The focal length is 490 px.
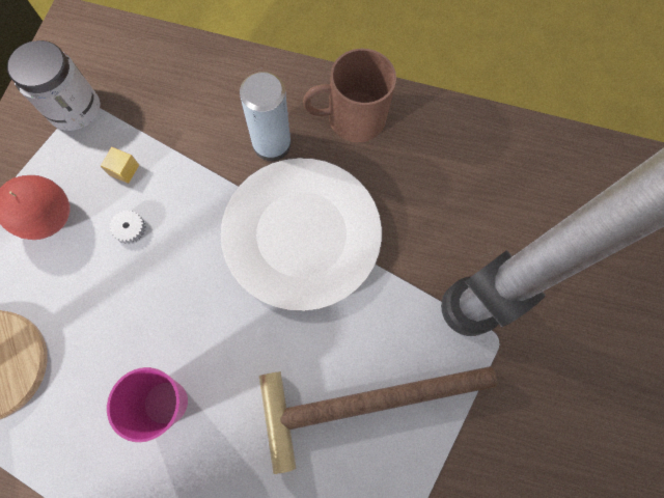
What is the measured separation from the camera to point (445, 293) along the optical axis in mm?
626

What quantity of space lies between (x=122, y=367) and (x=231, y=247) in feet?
0.65

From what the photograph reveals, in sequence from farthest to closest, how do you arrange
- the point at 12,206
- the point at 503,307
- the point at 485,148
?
the point at 485,148 → the point at 12,206 → the point at 503,307

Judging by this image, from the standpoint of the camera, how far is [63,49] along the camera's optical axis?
72.9cm

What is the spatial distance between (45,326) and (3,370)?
0.07 meters

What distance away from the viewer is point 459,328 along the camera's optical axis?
599 mm

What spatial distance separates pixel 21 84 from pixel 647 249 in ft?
2.74

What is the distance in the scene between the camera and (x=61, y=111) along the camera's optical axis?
64.0 cm

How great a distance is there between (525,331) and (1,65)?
0.90 metres

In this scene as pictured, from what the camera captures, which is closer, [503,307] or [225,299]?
[503,307]

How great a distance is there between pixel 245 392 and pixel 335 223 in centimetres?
24.5

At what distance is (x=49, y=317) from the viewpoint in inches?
24.15

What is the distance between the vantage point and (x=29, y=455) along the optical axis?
1.862 ft

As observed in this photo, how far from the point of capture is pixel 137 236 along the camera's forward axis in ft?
2.09

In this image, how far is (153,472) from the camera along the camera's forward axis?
0.57m

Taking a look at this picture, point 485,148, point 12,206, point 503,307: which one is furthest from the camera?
point 485,148

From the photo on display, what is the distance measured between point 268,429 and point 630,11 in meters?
1.92

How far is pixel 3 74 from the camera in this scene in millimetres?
799

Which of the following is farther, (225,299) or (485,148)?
(485,148)

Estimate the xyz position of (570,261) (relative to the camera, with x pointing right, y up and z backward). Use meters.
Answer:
(0.191, -0.010, -0.392)

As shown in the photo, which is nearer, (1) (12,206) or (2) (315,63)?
(1) (12,206)

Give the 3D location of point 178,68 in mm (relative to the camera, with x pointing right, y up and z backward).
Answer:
(-227, 267, -725)

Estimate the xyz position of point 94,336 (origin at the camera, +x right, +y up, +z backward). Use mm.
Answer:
(-296, -109, -609)
